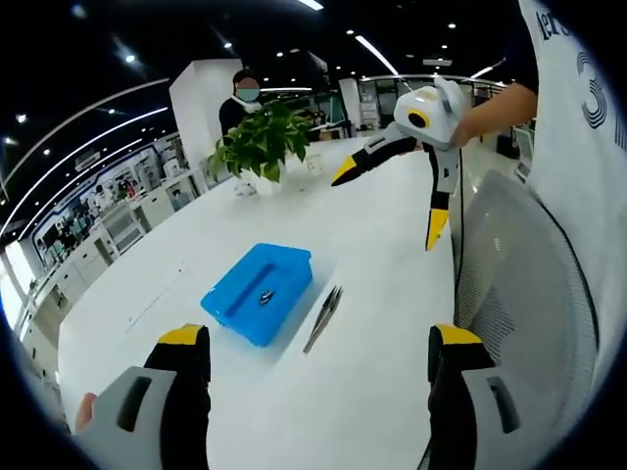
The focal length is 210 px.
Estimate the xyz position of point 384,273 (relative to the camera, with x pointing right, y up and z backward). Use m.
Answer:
(0.114, -0.065, -0.332)

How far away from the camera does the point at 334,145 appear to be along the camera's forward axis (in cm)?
145.3

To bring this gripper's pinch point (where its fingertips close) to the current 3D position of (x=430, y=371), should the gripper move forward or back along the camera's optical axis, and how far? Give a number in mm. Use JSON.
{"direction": "back", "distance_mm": 42}

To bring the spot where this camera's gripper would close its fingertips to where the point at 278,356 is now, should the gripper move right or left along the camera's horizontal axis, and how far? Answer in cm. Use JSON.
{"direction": "left", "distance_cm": 5.5}

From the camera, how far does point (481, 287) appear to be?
9.85 inches

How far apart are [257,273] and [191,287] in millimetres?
170

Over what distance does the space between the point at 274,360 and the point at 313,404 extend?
8.3 cm

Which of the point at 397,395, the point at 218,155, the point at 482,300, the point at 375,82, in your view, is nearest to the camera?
the point at 397,395

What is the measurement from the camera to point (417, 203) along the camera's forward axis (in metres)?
0.505

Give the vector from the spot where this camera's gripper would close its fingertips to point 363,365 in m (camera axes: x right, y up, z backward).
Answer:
(0.053, -0.099, -0.093)

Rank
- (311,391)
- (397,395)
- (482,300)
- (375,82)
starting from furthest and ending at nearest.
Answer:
1. (375,82)
2. (482,300)
3. (311,391)
4. (397,395)

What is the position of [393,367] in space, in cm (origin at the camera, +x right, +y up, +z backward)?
(9.1, -15.7, -19.6)

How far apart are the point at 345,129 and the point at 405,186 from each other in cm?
143.5

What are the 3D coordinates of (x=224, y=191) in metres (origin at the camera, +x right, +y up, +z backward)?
(-0.484, 0.230, -0.992)

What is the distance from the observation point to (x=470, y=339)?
2.84 inches

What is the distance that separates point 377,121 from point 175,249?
256.97 inches

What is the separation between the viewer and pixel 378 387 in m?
0.180

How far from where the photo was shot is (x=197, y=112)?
2446mm

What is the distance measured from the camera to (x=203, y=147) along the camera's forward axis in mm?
2748

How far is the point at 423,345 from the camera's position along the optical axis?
209 millimetres

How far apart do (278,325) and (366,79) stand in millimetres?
6829

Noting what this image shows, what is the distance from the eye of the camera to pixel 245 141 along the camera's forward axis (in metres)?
0.607

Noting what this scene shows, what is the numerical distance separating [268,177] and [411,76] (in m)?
6.489

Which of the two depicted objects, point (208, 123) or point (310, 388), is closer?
point (310, 388)

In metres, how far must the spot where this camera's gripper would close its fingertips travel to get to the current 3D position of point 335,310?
0.184

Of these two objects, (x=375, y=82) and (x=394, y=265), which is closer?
(x=394, y=265)

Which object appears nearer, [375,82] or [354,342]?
[354,342]
